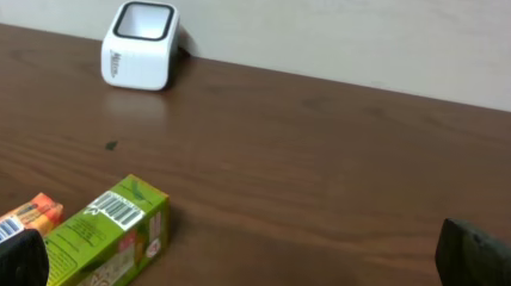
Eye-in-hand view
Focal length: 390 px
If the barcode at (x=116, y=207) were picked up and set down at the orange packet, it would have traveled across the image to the left.
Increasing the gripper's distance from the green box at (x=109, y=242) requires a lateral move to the right.
